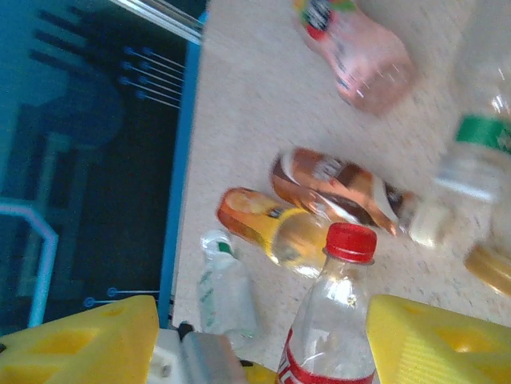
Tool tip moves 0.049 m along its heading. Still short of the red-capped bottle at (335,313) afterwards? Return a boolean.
True

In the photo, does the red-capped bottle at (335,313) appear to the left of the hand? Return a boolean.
False

